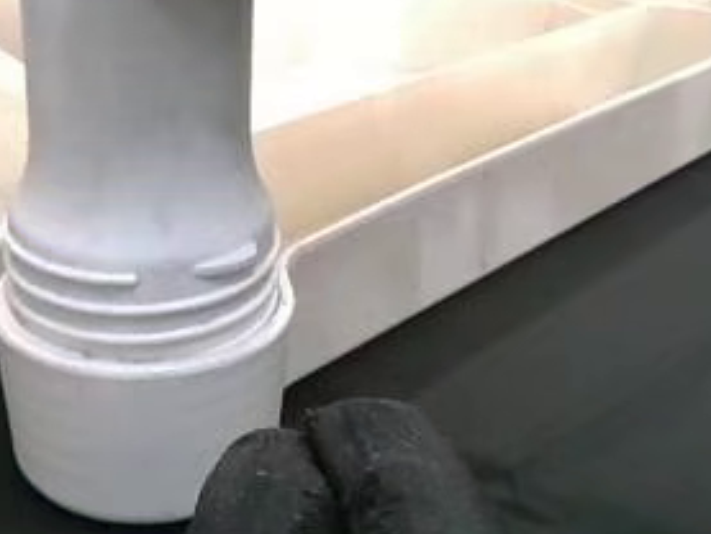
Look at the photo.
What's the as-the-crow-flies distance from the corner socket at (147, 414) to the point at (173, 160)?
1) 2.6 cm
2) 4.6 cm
2) 4.6 cm
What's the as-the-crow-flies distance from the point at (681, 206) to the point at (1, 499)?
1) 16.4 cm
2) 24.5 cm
2) 24.5 cm
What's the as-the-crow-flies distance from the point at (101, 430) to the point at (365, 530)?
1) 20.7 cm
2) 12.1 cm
2) 12.1 cm
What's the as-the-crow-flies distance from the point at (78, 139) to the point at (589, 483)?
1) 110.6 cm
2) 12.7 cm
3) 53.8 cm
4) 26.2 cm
2) 12.7 cm
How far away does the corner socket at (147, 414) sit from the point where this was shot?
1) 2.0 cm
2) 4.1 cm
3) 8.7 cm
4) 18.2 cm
4) 18.2 cm
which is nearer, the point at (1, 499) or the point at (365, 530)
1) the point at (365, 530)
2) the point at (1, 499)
1) the point at (365, 530)
